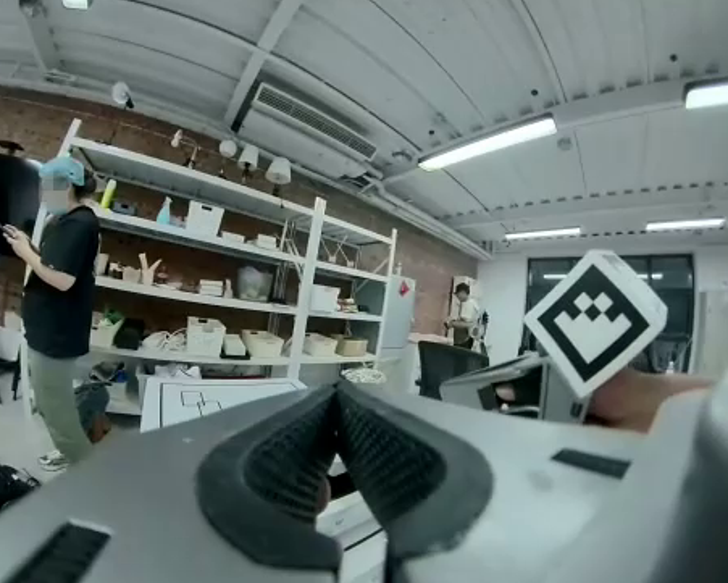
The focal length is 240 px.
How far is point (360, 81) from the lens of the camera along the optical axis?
5.189ft

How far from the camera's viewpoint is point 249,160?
1618 mm

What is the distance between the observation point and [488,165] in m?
2.550

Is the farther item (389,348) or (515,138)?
(389,348)

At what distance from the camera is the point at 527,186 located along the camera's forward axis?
2.823 meters

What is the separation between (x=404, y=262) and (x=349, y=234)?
1.498 m

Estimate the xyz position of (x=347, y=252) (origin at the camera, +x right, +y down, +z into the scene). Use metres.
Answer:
(-0.201, -0.494, 3.076)

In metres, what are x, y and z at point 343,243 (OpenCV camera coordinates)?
(-0.247, -0.585, 2.894)

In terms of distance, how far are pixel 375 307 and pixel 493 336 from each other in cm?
384.7

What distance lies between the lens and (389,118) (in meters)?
2.012

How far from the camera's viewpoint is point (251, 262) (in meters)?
2.272

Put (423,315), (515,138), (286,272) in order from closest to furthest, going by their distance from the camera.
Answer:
(515,138)
(286,272)
(423,315)

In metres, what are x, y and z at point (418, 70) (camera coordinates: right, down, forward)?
(0.473, -1.645, 1.421)

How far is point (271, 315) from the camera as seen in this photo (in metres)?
2.398

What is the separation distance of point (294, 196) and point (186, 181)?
1.269m

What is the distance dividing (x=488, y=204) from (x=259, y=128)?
3.393 metres

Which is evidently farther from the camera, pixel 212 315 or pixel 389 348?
pixel 389 348

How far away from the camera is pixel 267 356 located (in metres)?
1.844

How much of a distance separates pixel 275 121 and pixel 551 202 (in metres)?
3.817

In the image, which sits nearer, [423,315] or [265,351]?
[265,351]

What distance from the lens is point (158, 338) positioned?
4.513 feet

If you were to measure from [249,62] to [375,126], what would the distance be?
1.339 m

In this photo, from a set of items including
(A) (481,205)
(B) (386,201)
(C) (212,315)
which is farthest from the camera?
(A) (481,205)
